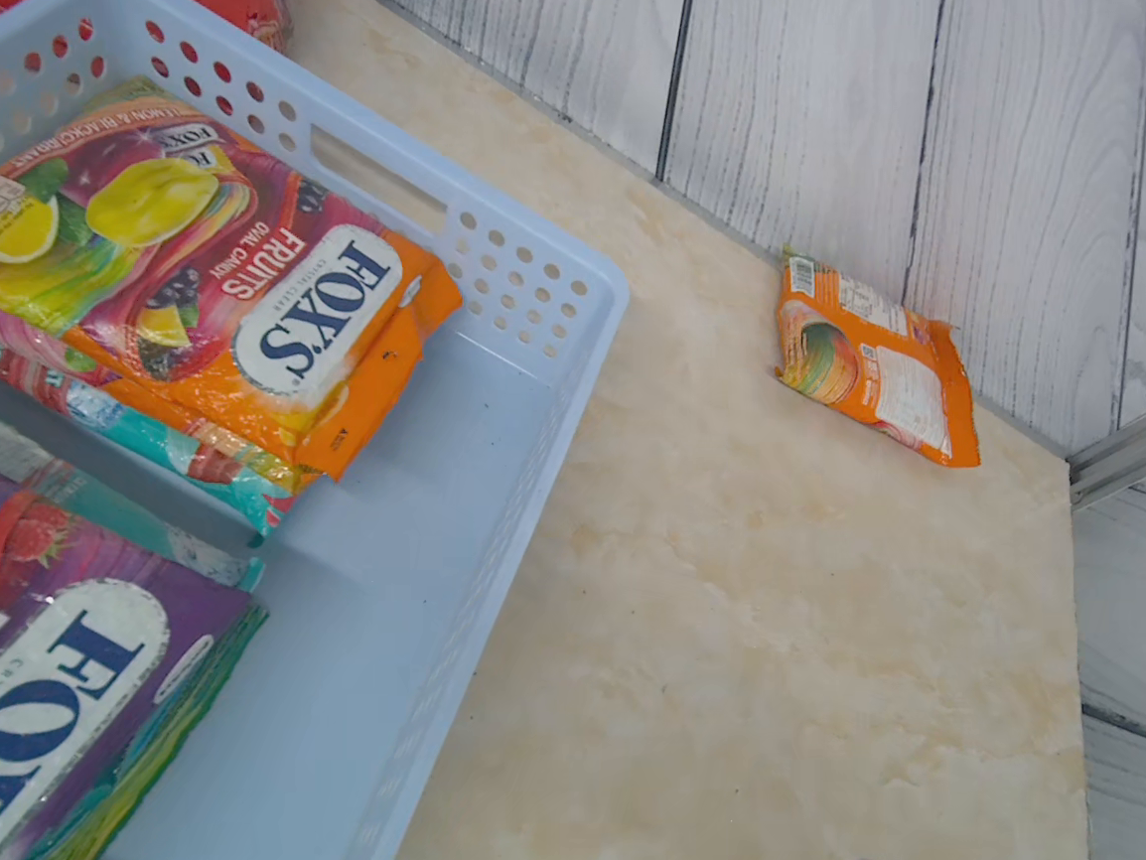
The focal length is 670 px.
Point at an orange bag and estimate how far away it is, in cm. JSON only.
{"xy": [874, 359], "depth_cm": 46.9}
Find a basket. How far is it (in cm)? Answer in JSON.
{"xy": [285, 798], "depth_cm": 25.1}
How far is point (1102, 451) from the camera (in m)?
0.55
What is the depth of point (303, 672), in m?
0.27
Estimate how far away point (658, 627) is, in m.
0.35
